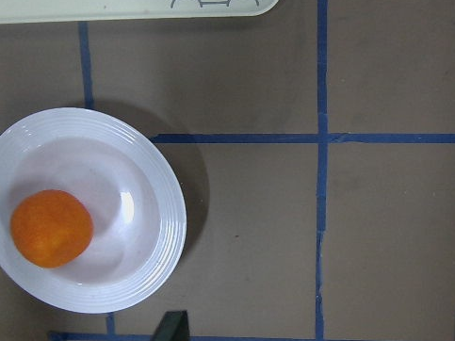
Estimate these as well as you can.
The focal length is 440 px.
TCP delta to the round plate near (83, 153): left 22.8 centimetres, up 3.8 centimetres and forward 30.4 centimetres
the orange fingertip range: 36.6 centimetres
